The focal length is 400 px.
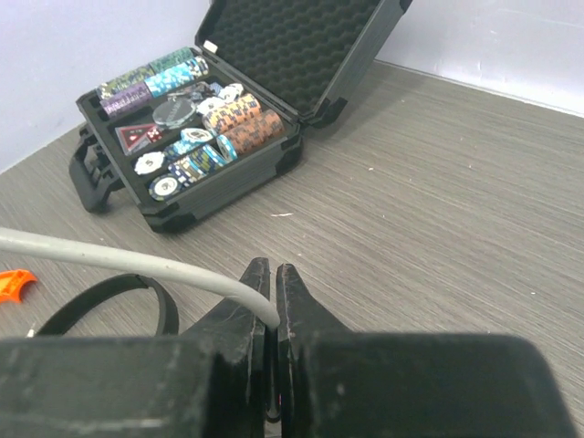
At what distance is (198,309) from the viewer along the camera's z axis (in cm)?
38.7

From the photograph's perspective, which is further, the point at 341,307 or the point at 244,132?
the point at 244,132

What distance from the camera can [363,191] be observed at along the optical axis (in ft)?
1.506

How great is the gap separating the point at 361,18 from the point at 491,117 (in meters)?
0.207

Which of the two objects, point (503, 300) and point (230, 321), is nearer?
point (230, 321)

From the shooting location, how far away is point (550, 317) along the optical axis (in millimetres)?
333

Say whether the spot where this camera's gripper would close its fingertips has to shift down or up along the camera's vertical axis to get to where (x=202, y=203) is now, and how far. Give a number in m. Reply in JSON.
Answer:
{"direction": "up", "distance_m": 0.038}

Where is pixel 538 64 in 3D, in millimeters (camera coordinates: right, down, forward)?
(314, -197, 510)

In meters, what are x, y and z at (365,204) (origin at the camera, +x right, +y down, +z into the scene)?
(0.082, -0.016, 0.445)

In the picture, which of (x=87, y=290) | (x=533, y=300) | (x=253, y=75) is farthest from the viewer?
(x=253, y=75)

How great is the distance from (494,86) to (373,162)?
22.7cm

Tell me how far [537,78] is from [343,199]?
1.025 feet

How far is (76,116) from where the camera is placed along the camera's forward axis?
2.378ft

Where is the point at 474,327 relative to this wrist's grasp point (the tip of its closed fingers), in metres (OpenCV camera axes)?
(0.162, 0.072, 0.188)

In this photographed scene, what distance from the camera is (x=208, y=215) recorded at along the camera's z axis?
0.469 m

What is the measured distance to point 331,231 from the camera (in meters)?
0.427

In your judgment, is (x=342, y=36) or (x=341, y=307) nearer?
(x=341, y=307)

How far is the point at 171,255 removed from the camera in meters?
0.437

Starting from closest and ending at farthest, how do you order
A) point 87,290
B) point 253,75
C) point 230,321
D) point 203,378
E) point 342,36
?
1. point 203,378
2. point 230,321
3. point 87,290
4. point 342,36
5. point 253,75

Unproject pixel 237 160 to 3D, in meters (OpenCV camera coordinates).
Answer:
(-0.062, -0.067, 0.448)

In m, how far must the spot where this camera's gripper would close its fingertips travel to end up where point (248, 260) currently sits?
0.273

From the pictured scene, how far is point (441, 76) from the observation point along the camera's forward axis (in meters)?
0.613

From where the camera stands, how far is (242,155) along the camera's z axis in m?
0.452

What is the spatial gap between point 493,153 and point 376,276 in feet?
0.724

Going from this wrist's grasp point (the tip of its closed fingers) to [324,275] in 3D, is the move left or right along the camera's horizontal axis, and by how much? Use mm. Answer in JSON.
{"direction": "right", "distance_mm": 39}

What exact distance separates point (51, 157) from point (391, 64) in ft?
1.828

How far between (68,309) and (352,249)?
29.3 cm
